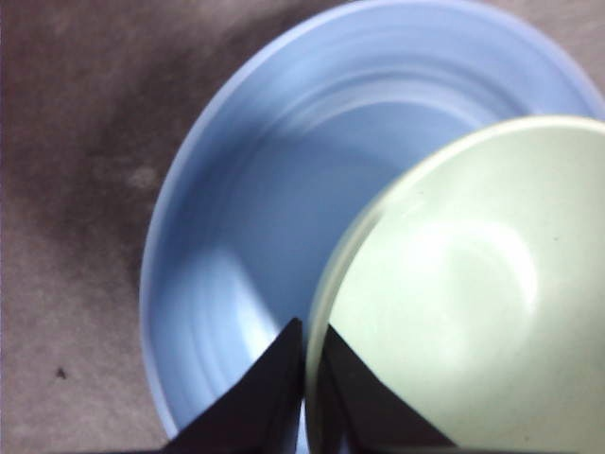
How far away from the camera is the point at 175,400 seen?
0.138 m

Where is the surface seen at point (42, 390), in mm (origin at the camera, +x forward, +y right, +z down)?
(144, -89, 54)

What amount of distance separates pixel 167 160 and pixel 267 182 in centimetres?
3.5

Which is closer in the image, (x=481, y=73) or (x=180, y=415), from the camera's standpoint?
(x=180, y=415)

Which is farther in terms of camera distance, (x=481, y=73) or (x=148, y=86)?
(x=481, y=73)

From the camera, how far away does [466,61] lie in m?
0.165

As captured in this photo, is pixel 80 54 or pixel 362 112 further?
pixel 362 112

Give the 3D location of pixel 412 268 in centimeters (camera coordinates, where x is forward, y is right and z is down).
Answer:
(16.2, 3.9, 1.5)

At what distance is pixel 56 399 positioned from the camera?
145 mm

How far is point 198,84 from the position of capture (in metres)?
0.152

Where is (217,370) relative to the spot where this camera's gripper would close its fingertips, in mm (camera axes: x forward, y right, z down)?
(25, -32, 19)

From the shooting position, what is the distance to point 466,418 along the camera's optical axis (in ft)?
0.511

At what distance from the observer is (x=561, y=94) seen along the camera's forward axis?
18.0 centimetres

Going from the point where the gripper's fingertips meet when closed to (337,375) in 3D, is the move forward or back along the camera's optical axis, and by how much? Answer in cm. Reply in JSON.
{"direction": "back", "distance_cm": 3.5}

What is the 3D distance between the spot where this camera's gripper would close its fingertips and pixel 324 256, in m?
0.043

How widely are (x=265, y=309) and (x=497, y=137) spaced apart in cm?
9.5

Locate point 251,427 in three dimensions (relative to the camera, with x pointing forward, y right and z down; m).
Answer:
(0.072, -0.010, 0.033)

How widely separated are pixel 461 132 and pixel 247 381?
13.7 centimetres

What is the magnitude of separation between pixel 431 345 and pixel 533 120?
88 millimetres

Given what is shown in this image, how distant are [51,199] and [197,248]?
0.049 metres

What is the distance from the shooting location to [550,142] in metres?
0.128

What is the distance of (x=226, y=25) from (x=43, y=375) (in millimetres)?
135

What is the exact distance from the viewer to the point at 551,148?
0.427ft

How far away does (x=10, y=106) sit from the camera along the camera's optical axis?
5.31 inches

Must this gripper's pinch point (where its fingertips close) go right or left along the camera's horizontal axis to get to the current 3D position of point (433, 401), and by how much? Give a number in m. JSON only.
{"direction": "right", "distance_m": 0.044}
